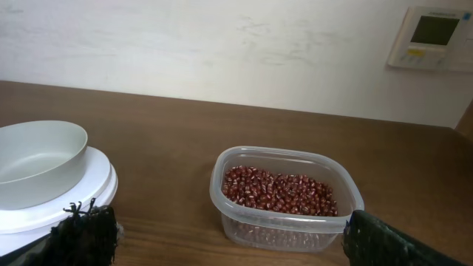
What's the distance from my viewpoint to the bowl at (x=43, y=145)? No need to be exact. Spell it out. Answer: thirty-one centimetres
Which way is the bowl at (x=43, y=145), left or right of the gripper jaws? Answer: left
